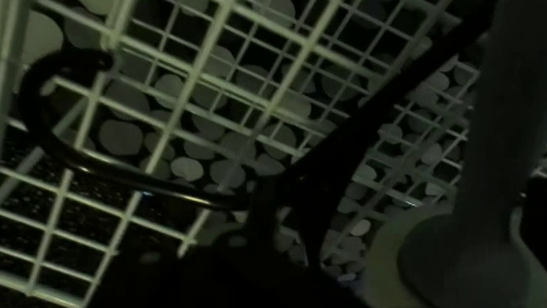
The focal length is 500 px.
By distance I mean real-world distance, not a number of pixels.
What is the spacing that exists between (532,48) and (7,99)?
0.550ft

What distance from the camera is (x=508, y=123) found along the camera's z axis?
0.12 metres

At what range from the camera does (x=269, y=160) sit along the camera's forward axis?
0.62 meters

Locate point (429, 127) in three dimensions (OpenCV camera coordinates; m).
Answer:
(0.178, -0.030, 0.562)

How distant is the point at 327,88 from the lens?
0.55 metres

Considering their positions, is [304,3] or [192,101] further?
[192,101]

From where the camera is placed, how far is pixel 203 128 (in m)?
0.60

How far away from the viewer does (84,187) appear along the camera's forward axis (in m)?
0.63

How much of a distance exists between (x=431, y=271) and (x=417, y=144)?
0.43 meters

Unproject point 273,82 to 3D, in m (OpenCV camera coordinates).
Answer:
(0.000, -0.080, 0.562)

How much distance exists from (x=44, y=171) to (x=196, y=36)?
0.754 feet

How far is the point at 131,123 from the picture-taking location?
1.997 feet

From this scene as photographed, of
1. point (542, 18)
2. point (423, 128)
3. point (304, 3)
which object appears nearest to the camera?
point (542, 18)

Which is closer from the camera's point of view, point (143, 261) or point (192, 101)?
point (143, 261)

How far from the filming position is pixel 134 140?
62.3cm

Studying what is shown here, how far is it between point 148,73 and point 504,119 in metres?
0.49

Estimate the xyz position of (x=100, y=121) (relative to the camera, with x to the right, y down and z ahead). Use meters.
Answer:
(-0.202, -0.039, 0.604)

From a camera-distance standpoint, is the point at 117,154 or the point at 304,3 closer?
the point at 304,3

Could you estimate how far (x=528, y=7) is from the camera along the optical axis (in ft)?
0.33

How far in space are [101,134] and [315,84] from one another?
0.27m

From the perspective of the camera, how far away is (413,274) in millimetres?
168

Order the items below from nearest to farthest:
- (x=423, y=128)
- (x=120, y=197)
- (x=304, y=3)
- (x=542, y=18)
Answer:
(x=542, y=18)
(x=304, y=3)
(x=423, y=128)
(x=120, y=197)
